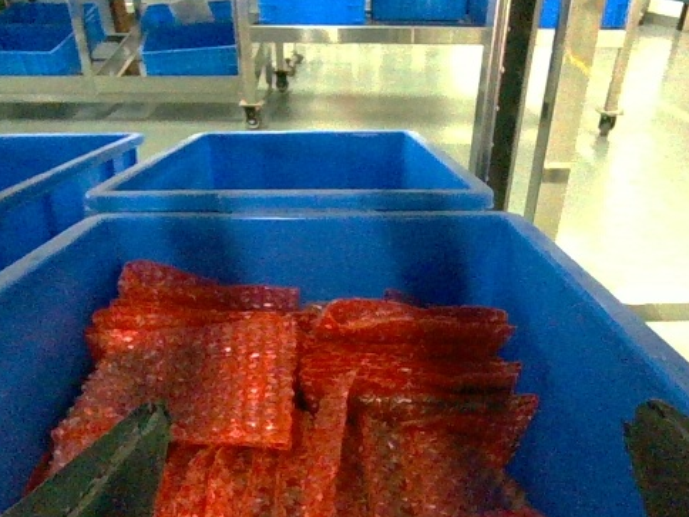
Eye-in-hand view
Question: Answer this for the image: point column 436, row 467 closer to the camera than point column 664, row 477? Write 1 for yes and 0 for no.
Answer: 0

Question: i need the depth for point column 473, row 365
Measure in m. Just the number.
Answer: 0.377

Question: How far does the camera sit from point column 91, row 472 in m? Just the number.
Answer: 0.076

Question: Tell which is farther away: point column 40, row 509 or point column 447, row 416.
Answer: point column 447, row 416

Question: Find the depth of point column 403, row 465. Measure in m. Just the number.
Answer: 0.315

